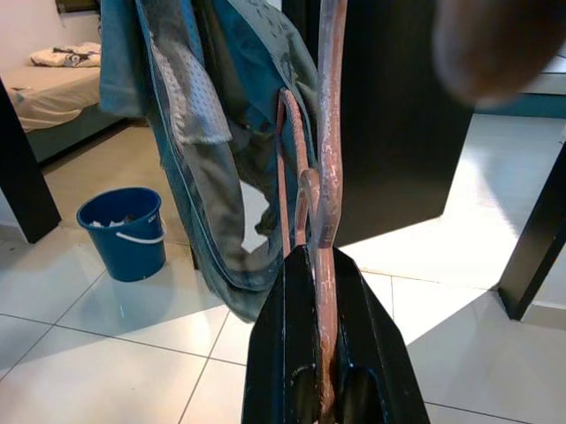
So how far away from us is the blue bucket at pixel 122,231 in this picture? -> Looks like 1131 mm.
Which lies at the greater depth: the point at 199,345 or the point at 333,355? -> Farther: the point at 199,345
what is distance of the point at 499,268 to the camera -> The camera is 1244 mm from the point at 499,268.
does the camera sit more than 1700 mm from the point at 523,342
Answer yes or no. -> no
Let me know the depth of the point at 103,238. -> It's roughly 1139 mm from the lens.
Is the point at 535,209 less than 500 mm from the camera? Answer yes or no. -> no
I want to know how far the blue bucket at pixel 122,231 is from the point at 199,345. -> Around 432 mm, point to point.
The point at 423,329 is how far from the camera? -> That's 1067 mm.
